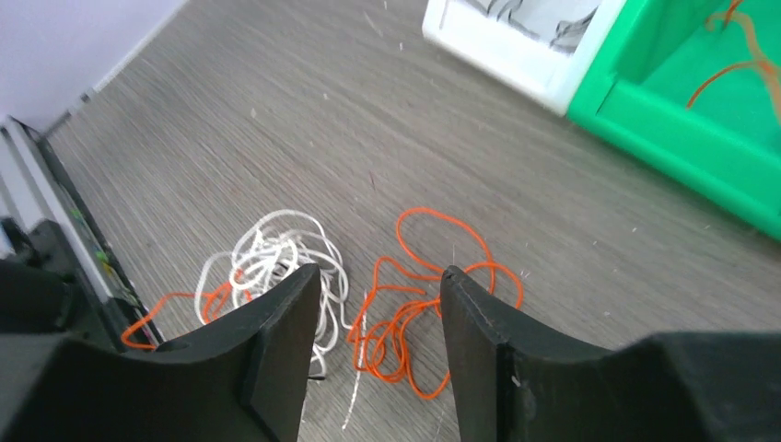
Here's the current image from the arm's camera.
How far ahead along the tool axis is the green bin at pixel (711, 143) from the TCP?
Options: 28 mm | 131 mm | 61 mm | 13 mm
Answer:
61 mm
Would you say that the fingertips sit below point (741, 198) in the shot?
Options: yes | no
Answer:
yes
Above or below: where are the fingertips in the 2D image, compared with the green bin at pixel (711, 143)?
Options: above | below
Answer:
below
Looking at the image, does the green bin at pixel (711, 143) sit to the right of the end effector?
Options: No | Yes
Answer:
Yes
